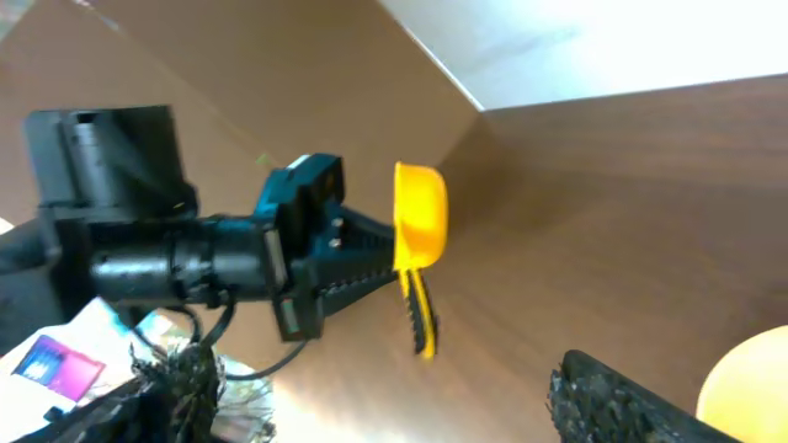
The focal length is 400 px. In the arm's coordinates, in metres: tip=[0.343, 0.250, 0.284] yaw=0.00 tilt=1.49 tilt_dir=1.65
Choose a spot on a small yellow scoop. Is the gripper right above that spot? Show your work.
Small yellow scoop: at (420, 185)
Going straight down, the gripper lands: below the image
Gap right in the image ~ -0.002 m
Gap up in the image ~ 0.136 m
Image right, in the arm's axes = (cos(yaw), sin(yaw)) = (cos(0.00), sin(0.00)) = (1.000, 0.000)
Image up, in the arm's axes = (-sin(yaw), cos(yaw)) = (0.000, 1.000)
Move = gap right * image right + gap up * image up = -0.002 * (1.000, 0.000) + 0.136 * (0.000, 1.000) = (-0.002, 0.136) m
Goal = tip + move = (0.343, 0.250) + (-0.002, 0.136) = (0.341, 0.386) m
Length of the move = sqrt((-0.002)**2 + 0.136**2) = 0.136 m
Lined up (within 0.02 m)? 0.136 >= 0.02, so no
